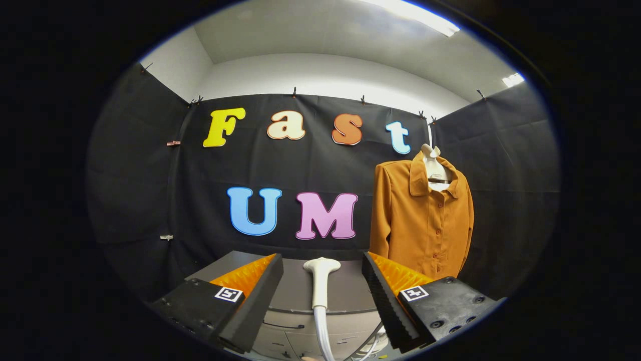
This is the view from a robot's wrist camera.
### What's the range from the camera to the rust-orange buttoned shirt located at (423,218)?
roughly 42.5cm

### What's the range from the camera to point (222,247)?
roughly 80.4cm

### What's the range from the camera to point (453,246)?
roughly 40.0cm

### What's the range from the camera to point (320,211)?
roughly 91.1cm

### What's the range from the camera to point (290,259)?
roughly 53.3cm

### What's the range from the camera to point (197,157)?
roughly 80.8cm

